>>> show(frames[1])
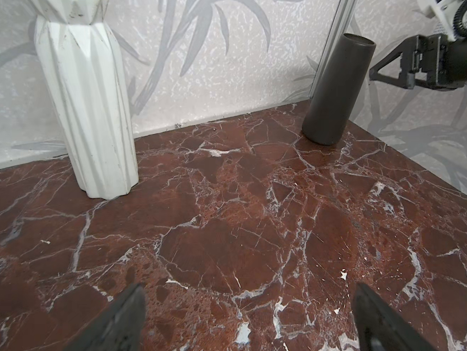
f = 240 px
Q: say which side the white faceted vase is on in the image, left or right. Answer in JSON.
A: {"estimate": "left"}
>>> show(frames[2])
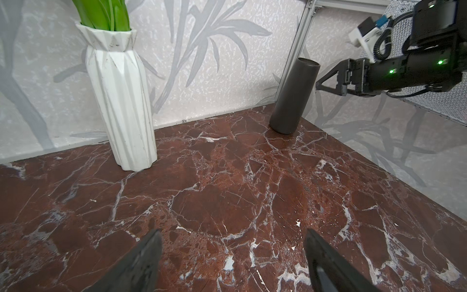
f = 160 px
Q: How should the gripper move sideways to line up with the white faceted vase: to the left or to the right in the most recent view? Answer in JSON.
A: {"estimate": "left"}
